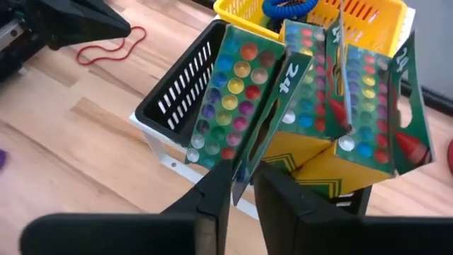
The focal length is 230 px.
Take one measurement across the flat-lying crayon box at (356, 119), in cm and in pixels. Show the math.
True span ≈ 6.9 cm
Edge pixels: (346, 53), (367, 186)
Span in the image = √((367 − 346)² + (186 − 53)²) = 135 px
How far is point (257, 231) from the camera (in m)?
0.304
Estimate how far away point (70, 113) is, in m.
0.358
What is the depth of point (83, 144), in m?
0.338
